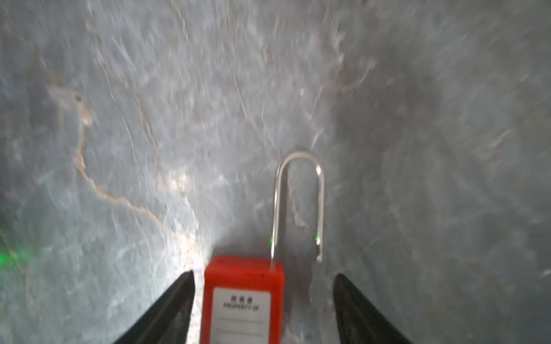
<question>Let me know the depth of the padlock at pixel 242,300. No need to be exact. Spell it out.</question>
<answer>Nine centimetres.</answer>
<question>Report the depth value at the dark grey stone counter at pixel 149,119. No need to be exact. Spell it out.</question>
<answer>Twelve centimetres.</answer>
<question>At what distance from the camera does point 383,177 appear? No need to be exact. Spell it out.</question>
<answer>Eleven centimetres.</answer>
<question>Is point 224,33 nearer than 6.1 centimetres to the camera or not? Reply YES or NO.</question>
<answer>NO.</answer>
<question>the depth at point 71,177? No need to be exact. Spell it out.</question>
<answer>Twelve centimetres.</answer>
